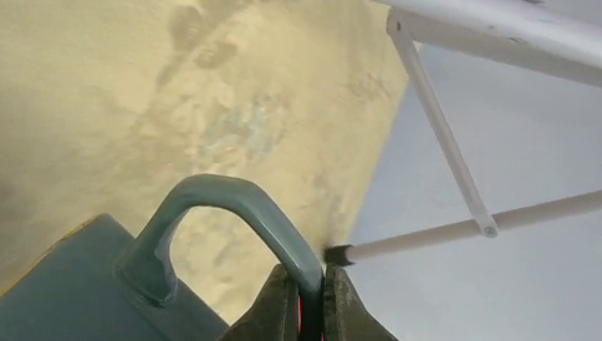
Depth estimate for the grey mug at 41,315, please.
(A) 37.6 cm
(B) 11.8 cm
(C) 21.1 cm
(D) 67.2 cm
B
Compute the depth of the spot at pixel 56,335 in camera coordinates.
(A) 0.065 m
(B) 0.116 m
B
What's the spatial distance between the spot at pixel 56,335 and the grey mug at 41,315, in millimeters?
6 mm
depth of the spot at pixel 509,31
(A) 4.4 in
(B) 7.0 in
B
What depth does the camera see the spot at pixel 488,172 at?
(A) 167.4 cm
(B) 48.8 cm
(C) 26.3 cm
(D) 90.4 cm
B
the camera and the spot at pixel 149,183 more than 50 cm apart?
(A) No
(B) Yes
A
